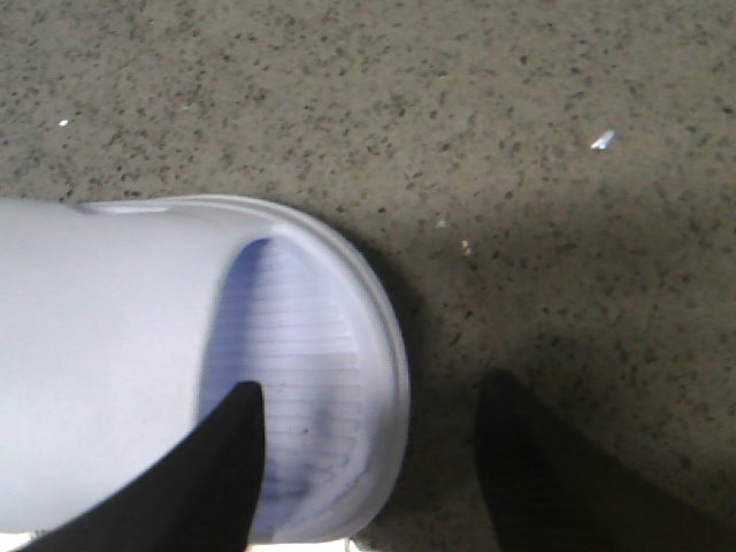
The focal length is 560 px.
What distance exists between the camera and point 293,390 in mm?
160

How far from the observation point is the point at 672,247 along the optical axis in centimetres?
16.2

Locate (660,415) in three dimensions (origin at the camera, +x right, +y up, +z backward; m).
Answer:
(0.077, -0.040, -0.152)

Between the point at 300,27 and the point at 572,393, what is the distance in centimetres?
15.6

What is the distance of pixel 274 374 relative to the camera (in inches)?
6.45

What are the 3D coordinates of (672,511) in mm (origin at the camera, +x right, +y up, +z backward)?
(35, -29, -67)

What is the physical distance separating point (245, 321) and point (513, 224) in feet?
0.282

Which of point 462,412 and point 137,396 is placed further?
point 462,412

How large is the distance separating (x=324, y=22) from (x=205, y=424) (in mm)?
161

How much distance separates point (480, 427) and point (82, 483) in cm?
9.5

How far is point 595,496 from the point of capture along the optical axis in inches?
2.77

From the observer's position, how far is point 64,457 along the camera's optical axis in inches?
5.28

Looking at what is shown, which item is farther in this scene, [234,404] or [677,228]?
[677,228]

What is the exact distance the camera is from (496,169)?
7.02 inches

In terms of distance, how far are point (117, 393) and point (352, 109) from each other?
0.116 m

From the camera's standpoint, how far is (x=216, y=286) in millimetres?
147

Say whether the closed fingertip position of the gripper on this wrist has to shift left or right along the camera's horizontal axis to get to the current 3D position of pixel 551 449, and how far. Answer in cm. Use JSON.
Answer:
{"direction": "right", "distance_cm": 2.5}

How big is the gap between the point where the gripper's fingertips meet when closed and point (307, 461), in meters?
0.044

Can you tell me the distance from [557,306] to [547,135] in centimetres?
5.5

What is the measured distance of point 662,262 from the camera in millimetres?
161

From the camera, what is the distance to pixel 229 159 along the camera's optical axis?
0.200 metres

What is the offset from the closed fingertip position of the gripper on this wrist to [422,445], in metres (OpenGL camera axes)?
(0.014, -0.020, -0.045)

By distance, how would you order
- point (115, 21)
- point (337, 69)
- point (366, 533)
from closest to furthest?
1. point (366, 533)
2. point (337, 69)
3. point (115, 21)

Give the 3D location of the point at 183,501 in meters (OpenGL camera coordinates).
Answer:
(-0.024, -0.030, -0.072)

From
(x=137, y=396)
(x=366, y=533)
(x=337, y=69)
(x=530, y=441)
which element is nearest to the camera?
(x=530, y=441)

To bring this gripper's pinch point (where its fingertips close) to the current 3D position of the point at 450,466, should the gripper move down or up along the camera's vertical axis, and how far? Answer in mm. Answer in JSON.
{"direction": "down", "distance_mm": 25}

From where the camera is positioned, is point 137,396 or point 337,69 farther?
point 337,69
